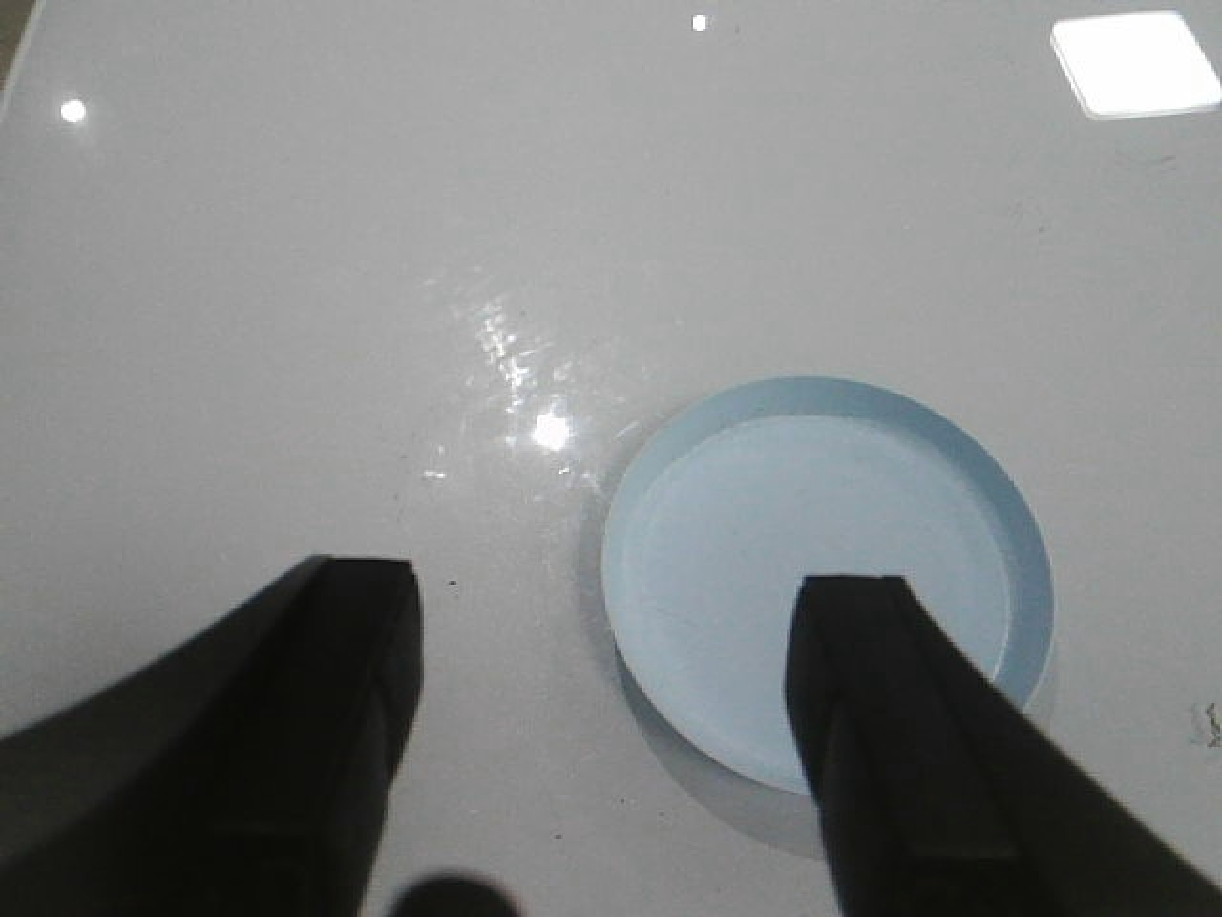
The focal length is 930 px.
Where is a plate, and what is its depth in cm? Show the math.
Location: (778, 482)
Opposite edges: (621, 649), (1016, 490)
Size in the image = √((1016 − 621)² + (649 − 490)²) = 426 px
Actual size ≈ 18.5 cm
Depth = focal length × actual size ÷ size in the image = 930 × 18.5 ÷ 426 = 40.4 cm
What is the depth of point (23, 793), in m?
0.07
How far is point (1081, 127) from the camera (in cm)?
53.3
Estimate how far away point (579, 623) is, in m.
0.41
